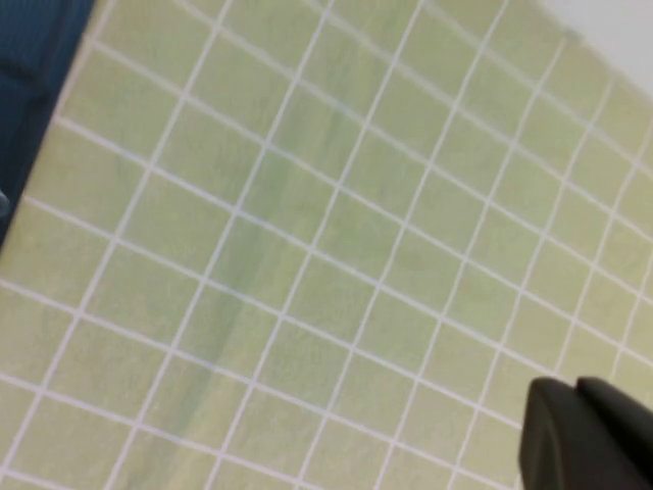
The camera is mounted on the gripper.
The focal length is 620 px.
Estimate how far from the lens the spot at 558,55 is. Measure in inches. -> About 15.9 inches
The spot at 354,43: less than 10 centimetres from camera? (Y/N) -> N
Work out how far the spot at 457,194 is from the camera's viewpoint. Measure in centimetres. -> About 38.3 centimetres
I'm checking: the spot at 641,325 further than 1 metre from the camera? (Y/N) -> N
